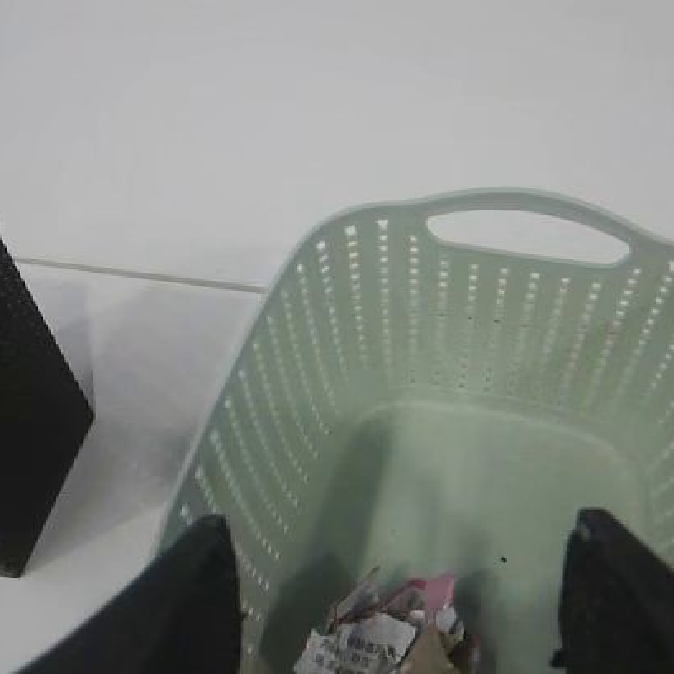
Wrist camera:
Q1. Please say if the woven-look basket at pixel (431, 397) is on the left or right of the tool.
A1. right

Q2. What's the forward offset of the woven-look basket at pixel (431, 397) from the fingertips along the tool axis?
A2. ~19.2 cm

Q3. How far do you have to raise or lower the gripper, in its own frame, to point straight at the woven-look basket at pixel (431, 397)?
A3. down 7.4 cm

